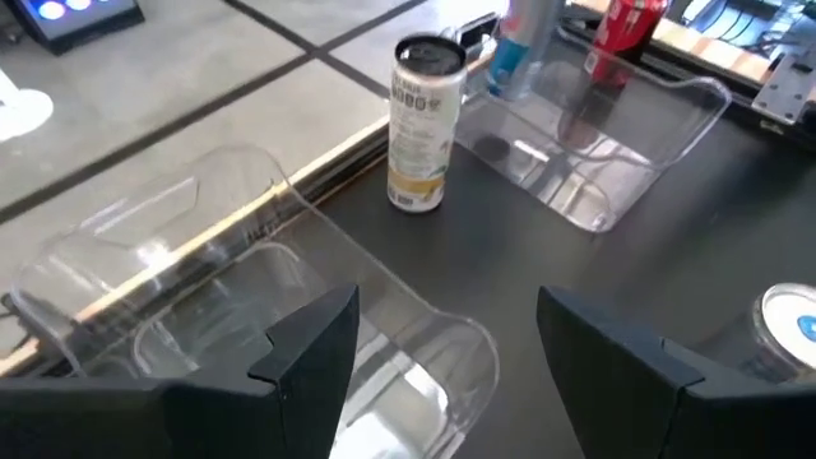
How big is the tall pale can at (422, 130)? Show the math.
Actual span ≈ 15.9 cm
Opposite edges: (413, 212), (434, 34)
Span in pixels = √((434 - 413)² + (212 - 34)²) = 179 px
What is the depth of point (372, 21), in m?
2.24
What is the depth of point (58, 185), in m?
1.49
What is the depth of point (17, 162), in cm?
154.2
